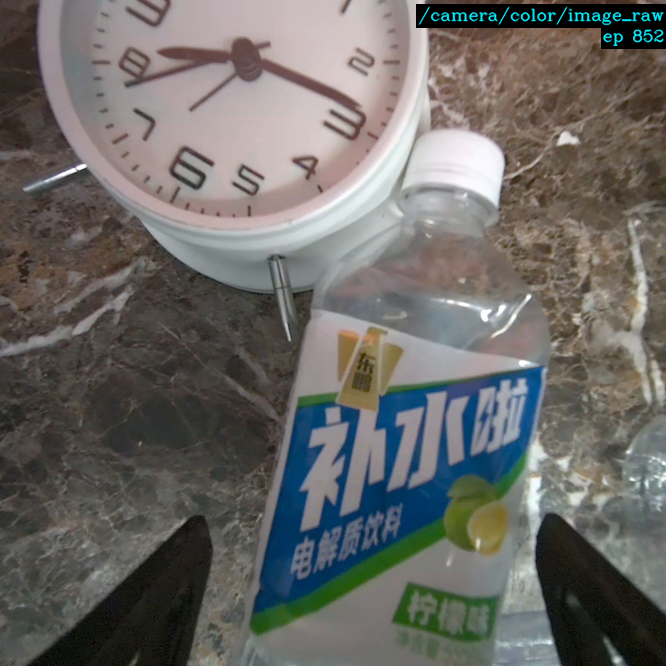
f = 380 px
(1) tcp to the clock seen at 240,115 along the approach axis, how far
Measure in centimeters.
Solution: 5.8 cm
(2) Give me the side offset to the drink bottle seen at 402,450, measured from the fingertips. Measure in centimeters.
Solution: Right 0.8 cm
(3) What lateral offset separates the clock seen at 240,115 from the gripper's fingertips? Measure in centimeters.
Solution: Left 3.5 cm
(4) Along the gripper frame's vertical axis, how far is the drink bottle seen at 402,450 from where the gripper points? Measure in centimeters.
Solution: Up 2.5 cm
